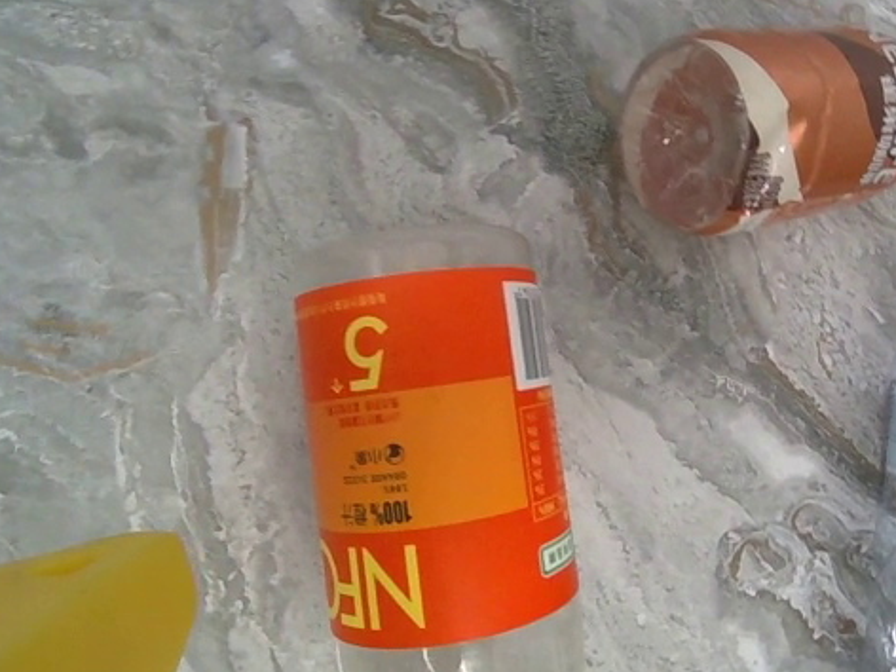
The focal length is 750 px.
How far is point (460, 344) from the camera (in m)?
0.16
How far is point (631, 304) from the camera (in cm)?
24.1
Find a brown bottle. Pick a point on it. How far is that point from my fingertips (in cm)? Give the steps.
Where the fingertips would meet: at (560, 575), depth ≈ 9.3 cm
Brown bottle: at (750, 128), depth ≈ 19.1 cm
Forward = object depth - fingertip depth = 19.1 - 9.3 = 9.8 cm
Right of the fingertips ≈ 5.0 cm
Down from the fingertips ≈ -7.8 cm
Distance = sqrt(forward^2 + right^2 + down^2) = sqrt(9.8^2 + 5.0^2 + (-7.8)^2) = 13.5 cm
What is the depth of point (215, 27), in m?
0.22
